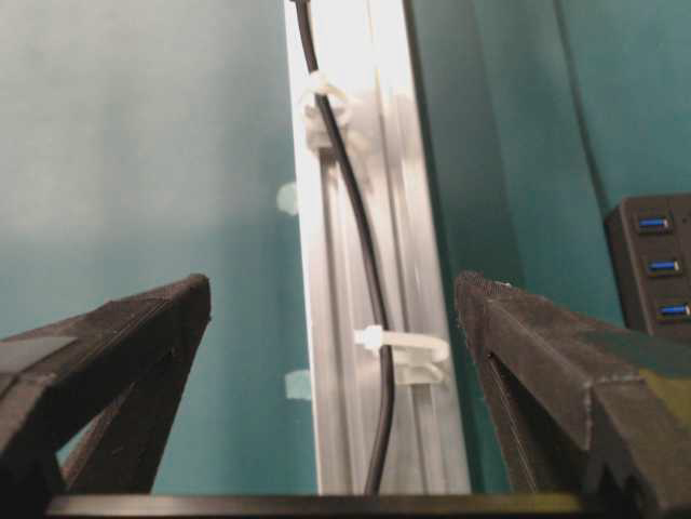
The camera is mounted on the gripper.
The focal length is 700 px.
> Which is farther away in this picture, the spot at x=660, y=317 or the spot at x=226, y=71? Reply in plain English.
the spot at x=226, y=71
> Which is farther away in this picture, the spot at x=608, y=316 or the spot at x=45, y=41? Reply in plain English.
the spot at x=45, y=41
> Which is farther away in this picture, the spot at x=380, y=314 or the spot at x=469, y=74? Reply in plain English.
the spot at x=469, y=74
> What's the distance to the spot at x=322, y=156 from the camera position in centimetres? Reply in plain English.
The spot at x=322, y=156 sits about 32.9 centimetres away.
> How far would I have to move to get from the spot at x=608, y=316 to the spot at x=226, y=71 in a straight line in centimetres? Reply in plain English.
~22.9 centimetres
